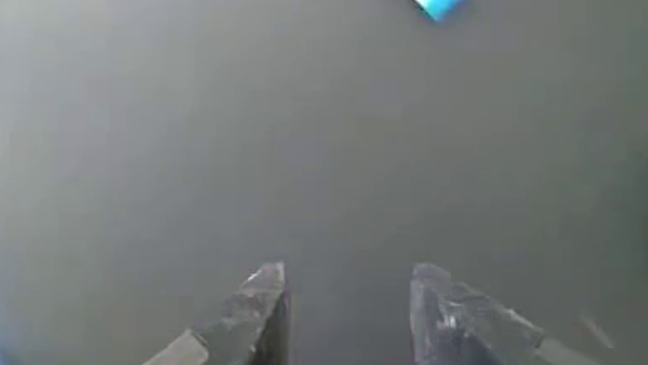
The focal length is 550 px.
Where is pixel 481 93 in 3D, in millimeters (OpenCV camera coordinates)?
(95, -54, 336)

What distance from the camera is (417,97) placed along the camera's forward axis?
13.39 inches

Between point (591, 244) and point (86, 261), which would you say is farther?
point (86, 261)

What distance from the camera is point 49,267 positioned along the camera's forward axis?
0.346m

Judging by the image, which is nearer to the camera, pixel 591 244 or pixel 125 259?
pixel 591 244

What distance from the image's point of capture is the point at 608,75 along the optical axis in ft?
1.083

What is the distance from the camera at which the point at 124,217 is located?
347mm

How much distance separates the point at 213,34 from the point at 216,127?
0.064m

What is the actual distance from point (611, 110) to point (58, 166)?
0.349 meters

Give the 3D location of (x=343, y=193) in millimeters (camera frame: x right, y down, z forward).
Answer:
(11, 7, 335)

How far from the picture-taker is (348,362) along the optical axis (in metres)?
0.318

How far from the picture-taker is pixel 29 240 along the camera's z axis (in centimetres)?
35.1

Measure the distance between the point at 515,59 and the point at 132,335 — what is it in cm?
29.0

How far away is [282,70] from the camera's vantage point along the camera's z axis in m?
0.352

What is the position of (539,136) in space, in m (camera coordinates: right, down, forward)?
(0.127, -0.027, 0.329)

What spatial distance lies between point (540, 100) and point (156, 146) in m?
0.241

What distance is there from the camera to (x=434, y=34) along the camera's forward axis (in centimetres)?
34.6

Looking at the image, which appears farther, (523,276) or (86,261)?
(86,261)

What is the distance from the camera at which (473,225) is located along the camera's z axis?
324mm

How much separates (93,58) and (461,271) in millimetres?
278

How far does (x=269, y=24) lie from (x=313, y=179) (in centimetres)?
10.8
